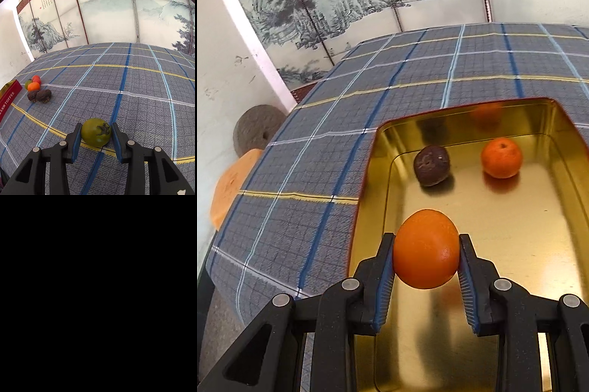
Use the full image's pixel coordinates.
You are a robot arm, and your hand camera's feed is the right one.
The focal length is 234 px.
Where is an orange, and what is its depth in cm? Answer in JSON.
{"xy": [426, 253], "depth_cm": 9.6}
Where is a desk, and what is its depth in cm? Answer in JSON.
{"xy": [462, 74], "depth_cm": 34.5}
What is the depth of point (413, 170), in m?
0.240
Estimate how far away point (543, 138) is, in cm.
22.1
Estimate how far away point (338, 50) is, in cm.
117.4
